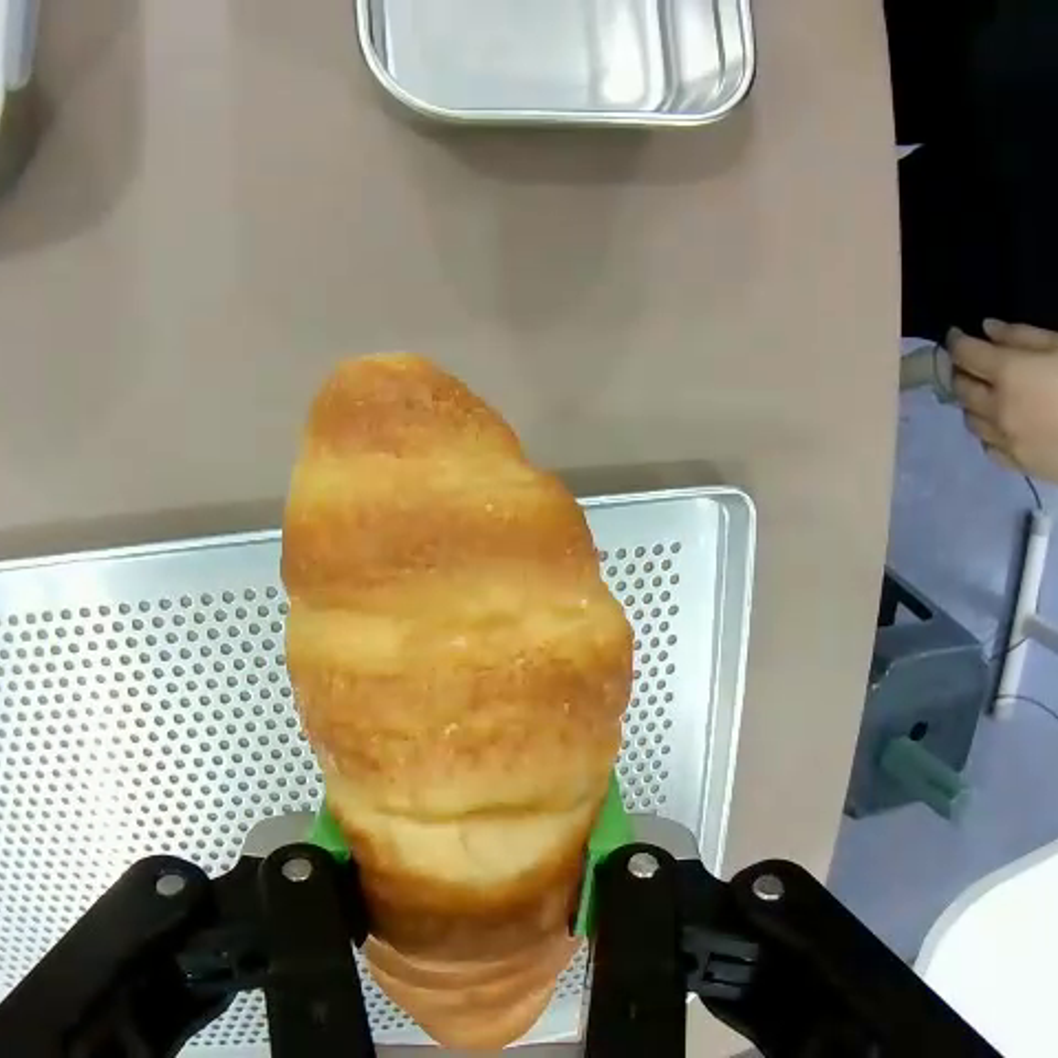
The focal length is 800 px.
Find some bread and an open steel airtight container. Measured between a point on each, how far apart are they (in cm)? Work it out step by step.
Bread: pixel (455, 640), depth ≈ 10.0 cm
Open steel airtight container: pixel (556, 56), depth ≈ 25.5 cm
Gap across the image ≈ 19.5 cm
Depth gap = 25.5 - 10.0 = 15.5 cm
Straight-line distance = √(gap across the image² + depth gap²) = √(19.5² + 15.5²) = 24.9 cm
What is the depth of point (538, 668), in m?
0.10
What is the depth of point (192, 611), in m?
0.29
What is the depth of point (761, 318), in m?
0.30
